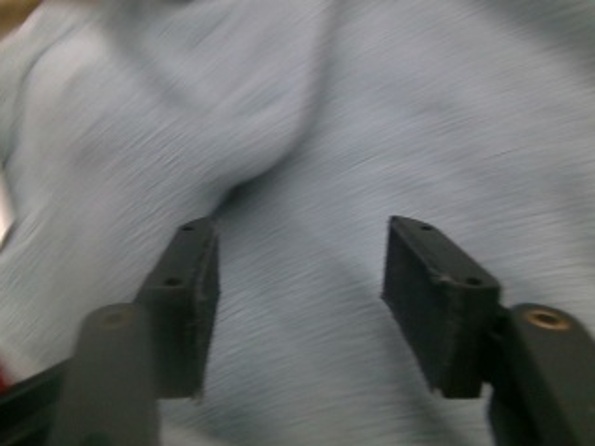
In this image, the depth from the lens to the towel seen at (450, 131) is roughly 17.0 centimetres.
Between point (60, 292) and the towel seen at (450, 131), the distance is 17.8 centimetres.
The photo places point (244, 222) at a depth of 17.7 centimetres.
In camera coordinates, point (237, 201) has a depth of 18.2 centimetres.
